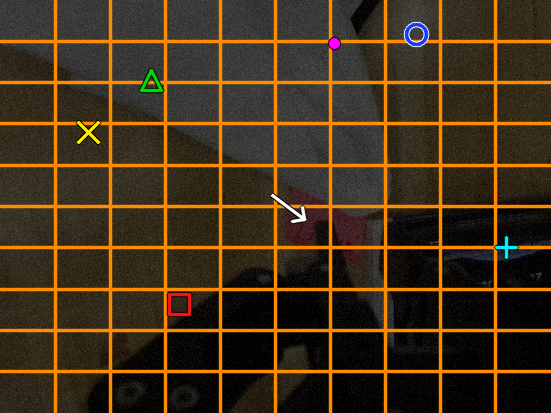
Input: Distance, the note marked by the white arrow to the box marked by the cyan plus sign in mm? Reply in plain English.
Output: ~173 millimeters
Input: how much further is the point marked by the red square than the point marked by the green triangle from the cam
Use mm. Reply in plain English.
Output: About 59 millimeters.
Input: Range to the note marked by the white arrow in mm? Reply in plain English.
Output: That's 369 millimeters.
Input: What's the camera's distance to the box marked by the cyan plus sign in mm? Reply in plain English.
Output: About 351 millimeters.
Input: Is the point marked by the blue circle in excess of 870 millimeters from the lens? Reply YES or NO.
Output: NO.
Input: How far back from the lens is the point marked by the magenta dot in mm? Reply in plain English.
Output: Somewhere near 326 millimeters.
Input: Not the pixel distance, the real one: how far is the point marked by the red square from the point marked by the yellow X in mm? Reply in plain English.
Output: I get 165 millimeters.
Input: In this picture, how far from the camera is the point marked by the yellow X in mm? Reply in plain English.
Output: About 341 millimeters from the camera.
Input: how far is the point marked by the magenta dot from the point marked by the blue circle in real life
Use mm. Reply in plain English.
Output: About 83 millimeters apart.
